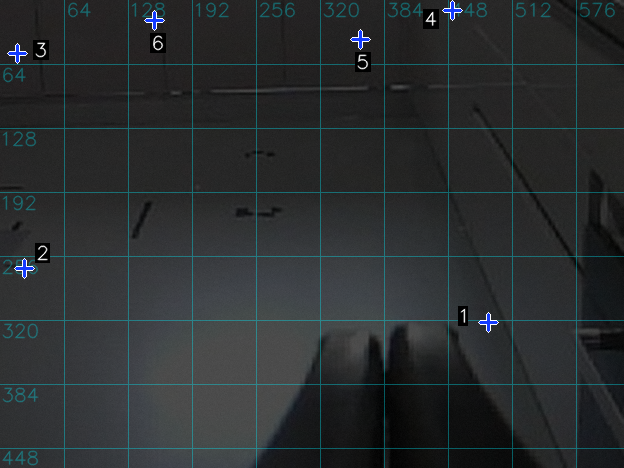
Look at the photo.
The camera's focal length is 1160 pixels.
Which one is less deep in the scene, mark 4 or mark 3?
Comparing mark 4 with mark 3, the nearer to the camera is mark 4.
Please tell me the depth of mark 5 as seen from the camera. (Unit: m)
The distance between the lens and mark 5 is 3.95 m.
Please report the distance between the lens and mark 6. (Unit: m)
The estimated depth of mark 6 from the camera is 3.92 m.
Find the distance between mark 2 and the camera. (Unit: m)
In camera coordinates, mark 2 has a depth of 2.81 m.
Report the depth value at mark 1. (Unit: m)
Measured from the camera, mark 1 is 2.41 m away.
